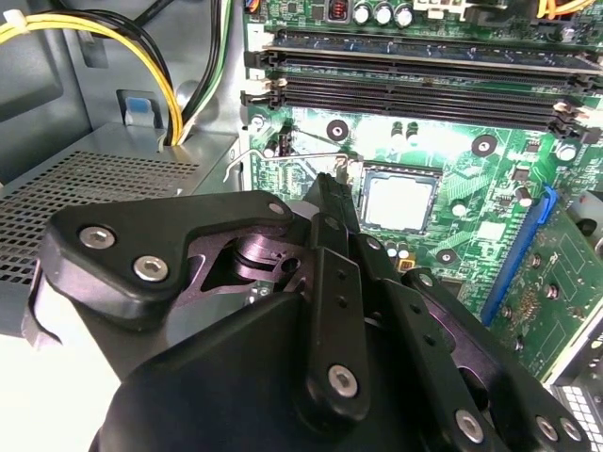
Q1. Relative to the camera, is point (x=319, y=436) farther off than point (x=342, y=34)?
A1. No

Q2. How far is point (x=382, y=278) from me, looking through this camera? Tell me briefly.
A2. Point (x=382, y=278) sits about 109 millimeters away.

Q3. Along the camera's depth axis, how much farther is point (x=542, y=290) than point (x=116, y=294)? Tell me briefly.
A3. It's 121 millimeters farther away.

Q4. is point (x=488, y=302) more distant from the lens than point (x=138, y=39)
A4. Yes

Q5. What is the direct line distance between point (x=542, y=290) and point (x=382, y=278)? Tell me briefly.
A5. They're about 125 millimeters apart.

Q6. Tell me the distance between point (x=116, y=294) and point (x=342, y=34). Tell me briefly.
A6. That's roughly 146 millimeters.

